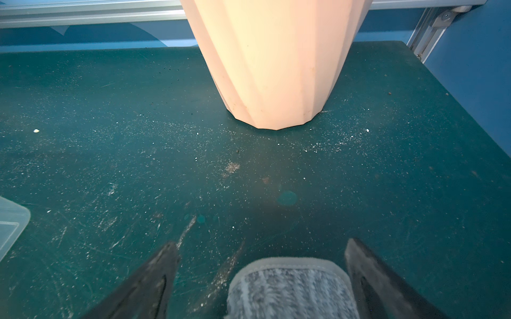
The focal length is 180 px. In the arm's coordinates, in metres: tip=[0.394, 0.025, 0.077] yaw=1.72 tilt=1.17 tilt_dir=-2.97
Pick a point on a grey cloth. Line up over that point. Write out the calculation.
Grey cloth: at (290, 290)
Going straight down, the gripper lands at: (265, 267)
Offset right in the image ≈ 0.015 m
Offset up in the image ≈ -0.011 m
Image right, in the arm's axes = (cos(yaw), sin(yaw)) = (cos(1.72), sin(1.72)) = (-0.149, 0.989)
Image up, in the arm's axes = (-sin(yaw), cos(yaw)) = (-0.989, -0.149)
Move = offset right * image right + offset up * image up = 0.015 * (-0.149, 0.989) + (-0.011) * (-0.989, -0.149) = (0.009, 0.016) m
New position = tip + move = (0.394, 0.025) + (0.009, 0.016) = (0.403, 0.041) m
Distance to move = sqrt(0.009^2 + 0.016^2) = 0.018 m
Lined up before moving (within 0.02 m)? 0.018 < 0.02, so yes
